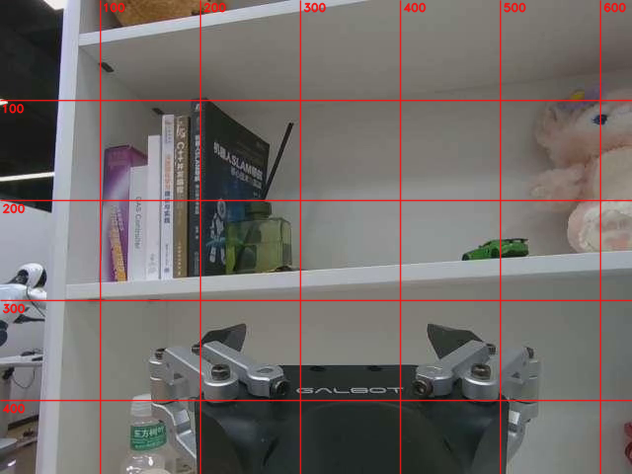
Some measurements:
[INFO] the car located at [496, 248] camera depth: 42.2cm.
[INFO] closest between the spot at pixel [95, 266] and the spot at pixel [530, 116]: The spot at pixel [95, 266].
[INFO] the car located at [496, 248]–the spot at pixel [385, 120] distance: 35.6cm.
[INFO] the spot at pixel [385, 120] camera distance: 69.0cm.
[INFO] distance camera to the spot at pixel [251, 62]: 58.0cm.
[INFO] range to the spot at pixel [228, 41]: 53.3cm.
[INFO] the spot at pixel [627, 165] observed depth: 50.3cm.
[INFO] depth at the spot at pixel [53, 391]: 46.1cm.
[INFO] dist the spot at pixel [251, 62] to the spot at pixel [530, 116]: 46.8cm.
